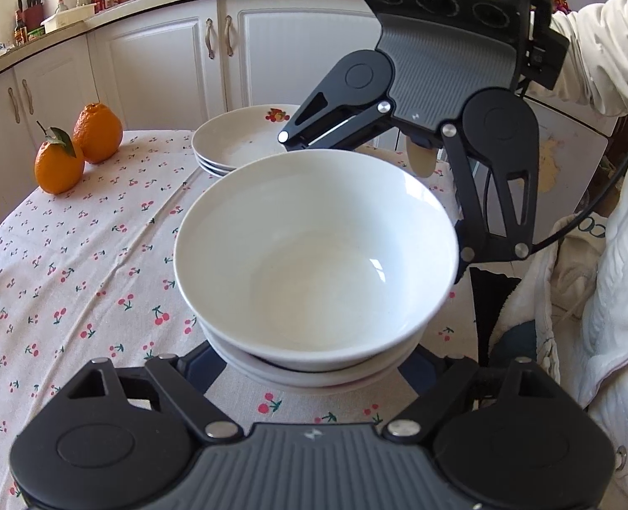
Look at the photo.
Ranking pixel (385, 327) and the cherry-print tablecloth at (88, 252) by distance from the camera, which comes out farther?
Looks like the cherry-print tablecloth at (88, 252).
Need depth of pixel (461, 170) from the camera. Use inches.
5.3 inches from the camera.
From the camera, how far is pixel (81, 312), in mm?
The camera is 198 millimetres from pixel (81, 312).
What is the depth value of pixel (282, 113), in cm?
It's 38.2 centimetres away.
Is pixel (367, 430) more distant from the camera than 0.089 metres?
no
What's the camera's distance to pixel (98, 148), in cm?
The depth is 34.9 centimetres.
